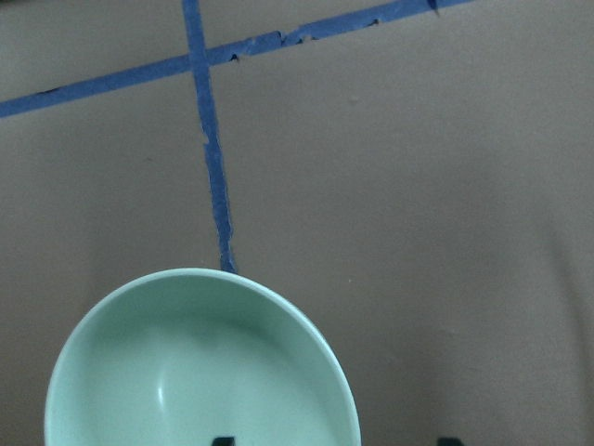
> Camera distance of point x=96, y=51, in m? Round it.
It's 0.25 m away.
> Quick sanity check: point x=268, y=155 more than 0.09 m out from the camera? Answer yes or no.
Yes
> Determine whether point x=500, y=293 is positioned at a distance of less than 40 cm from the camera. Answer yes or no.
Yes
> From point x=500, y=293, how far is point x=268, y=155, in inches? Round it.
approx 5 in
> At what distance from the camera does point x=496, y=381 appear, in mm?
207 mm from the camera.
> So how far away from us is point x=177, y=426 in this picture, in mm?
Approximately 222 mm.
